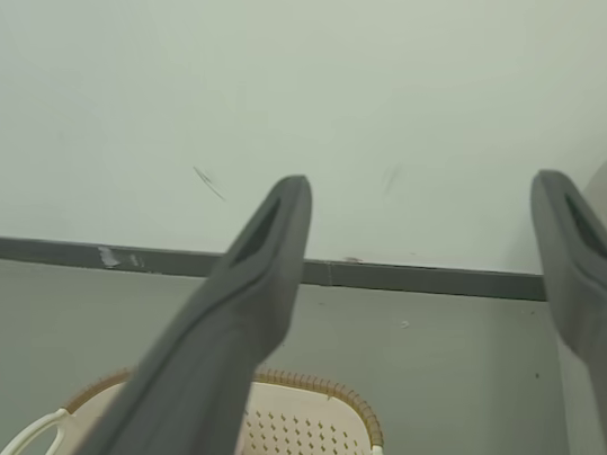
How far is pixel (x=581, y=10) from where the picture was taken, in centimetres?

48.6 cm

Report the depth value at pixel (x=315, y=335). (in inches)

29.8 in

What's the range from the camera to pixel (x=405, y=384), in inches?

26.6 in

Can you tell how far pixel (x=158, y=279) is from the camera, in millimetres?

901 mm

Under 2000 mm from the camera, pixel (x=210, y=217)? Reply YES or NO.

YES

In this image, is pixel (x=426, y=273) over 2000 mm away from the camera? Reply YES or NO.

NO

